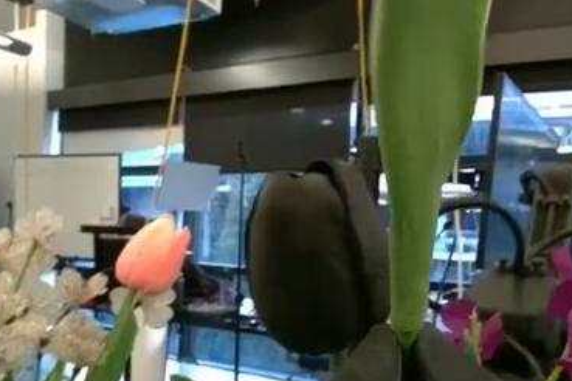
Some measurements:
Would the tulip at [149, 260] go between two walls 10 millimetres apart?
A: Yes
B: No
B: No

